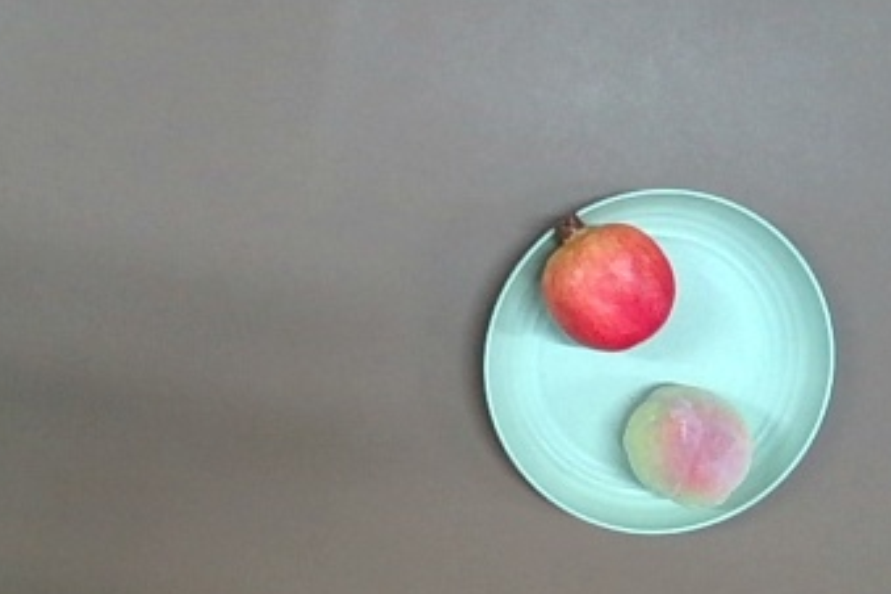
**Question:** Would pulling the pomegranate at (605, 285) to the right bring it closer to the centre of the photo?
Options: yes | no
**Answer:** no

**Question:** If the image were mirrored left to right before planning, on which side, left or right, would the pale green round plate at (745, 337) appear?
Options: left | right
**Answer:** left

